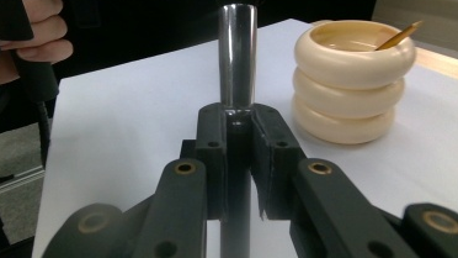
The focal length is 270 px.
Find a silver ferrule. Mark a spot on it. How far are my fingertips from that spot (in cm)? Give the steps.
Where the fingertips would meet: at (233, 125), depth ≈ 11.2 cm
Silver ferrule: at (237, 35), depth ≈ 8.0 cm
Forward = object depth − fingertip depth = 8.0 − 11.2 = -3.2 cm
Right of the fingertips ≈ -0.2 cm
Down from the fingertips ≈ -2.9 cm
Distance = √(forward² + right² + down²) = √((-3.2)² + (-0.2)² + (-2.9)²) = 4.3 cm
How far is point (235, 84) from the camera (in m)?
0.083
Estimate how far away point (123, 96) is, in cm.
39.9
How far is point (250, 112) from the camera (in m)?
0.086
